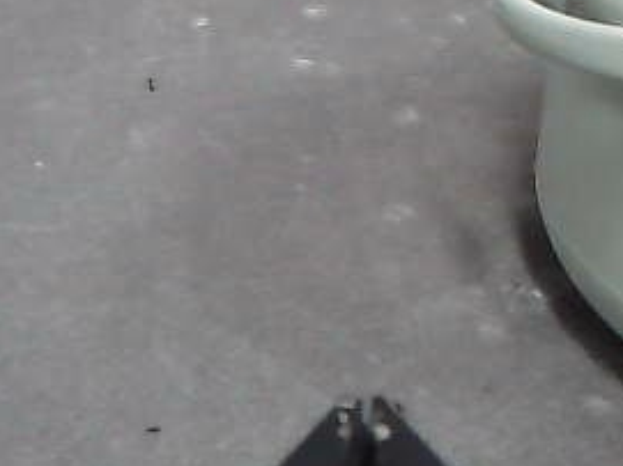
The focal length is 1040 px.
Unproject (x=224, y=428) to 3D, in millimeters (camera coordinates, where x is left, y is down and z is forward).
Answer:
(26, 58, 309)

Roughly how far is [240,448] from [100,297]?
0.092 metres

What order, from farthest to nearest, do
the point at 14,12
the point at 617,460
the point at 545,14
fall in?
the point at 14,12
the point at 617,460
the point at 545,14

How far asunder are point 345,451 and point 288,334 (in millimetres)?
234

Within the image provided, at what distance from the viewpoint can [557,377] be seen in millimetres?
320

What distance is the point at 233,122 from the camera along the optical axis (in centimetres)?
47.7

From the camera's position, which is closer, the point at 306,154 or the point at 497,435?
the point at 497,435

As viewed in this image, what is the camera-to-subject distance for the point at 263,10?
0.596 metres

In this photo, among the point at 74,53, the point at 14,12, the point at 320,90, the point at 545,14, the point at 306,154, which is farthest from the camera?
the point at 14,12

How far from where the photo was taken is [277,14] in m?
0.588

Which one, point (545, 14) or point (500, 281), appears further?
point (500, 281)

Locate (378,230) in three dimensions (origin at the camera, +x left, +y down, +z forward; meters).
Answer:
(-0.025, -0.001, 0.395)

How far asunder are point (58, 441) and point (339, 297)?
0.346ft

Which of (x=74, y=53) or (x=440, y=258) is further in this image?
(x=74, y=53)

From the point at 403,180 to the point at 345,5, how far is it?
0.668 ft

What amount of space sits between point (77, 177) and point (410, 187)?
0.139m

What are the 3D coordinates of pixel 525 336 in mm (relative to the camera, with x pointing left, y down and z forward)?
(-70, 34, 339)

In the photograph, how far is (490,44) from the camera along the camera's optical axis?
0.539 m

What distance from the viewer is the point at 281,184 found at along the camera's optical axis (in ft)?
1.406

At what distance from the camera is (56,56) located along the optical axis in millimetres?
551

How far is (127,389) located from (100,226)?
9.9 centimetres

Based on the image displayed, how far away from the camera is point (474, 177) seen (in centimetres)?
42.5

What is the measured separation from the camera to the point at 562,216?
322 millimetres
